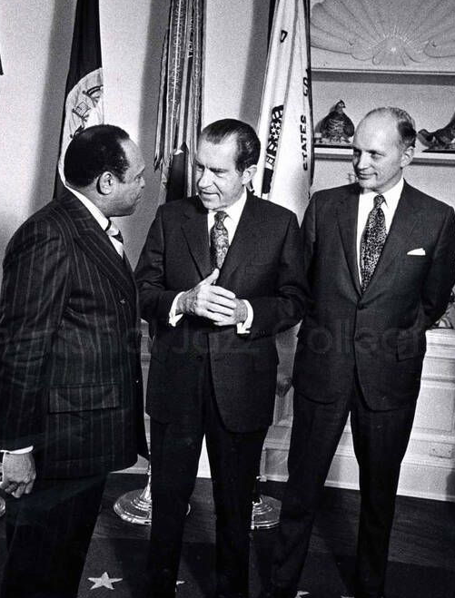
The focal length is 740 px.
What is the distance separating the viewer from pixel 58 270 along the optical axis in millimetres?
1607

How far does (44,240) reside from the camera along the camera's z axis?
161 centimetres

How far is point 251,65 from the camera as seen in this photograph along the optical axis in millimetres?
3451

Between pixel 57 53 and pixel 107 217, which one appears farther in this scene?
pixel 57 53

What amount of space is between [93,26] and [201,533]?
6.98ft

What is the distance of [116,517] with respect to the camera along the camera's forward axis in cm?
308

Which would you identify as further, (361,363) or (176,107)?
(176,107)

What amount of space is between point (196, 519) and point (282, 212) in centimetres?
155

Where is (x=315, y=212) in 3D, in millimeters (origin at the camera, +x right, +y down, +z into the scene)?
(276, -270, 2369)

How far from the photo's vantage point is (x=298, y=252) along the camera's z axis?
2197 millimetres

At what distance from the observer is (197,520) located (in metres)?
3.12

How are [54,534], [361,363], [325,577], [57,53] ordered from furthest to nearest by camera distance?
[57,53], [325,577], [361,363], [54,534]

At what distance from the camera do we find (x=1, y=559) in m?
2.62

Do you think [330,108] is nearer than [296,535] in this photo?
No

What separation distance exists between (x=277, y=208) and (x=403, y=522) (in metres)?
1.72

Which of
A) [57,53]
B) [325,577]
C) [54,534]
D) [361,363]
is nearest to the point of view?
[54,534]

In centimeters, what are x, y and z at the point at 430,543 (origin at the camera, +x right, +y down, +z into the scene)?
(82, 99, 300)

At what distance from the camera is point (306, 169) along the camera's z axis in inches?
122

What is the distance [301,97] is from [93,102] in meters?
0.85

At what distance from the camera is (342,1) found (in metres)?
3.51

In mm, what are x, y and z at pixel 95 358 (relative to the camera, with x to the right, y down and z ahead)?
(-301, 137, 1689)

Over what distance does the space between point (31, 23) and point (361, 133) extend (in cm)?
184

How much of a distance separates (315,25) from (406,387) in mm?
1970
